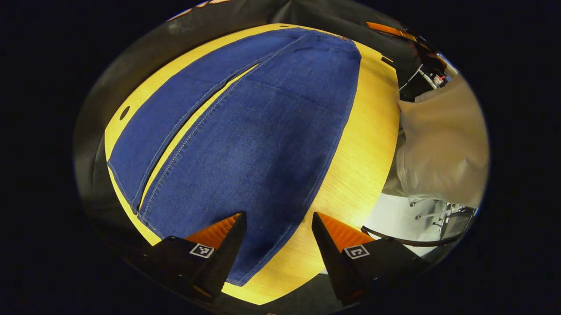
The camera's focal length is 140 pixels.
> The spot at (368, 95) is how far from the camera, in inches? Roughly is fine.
About 7 inches
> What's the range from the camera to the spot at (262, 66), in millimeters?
About 193 millimeters
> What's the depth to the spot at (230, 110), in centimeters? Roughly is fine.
About 16 centimeters
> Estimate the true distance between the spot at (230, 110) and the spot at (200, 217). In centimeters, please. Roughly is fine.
About 15 centimeters
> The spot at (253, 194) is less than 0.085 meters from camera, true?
No
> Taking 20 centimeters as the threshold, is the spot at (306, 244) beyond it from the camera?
No
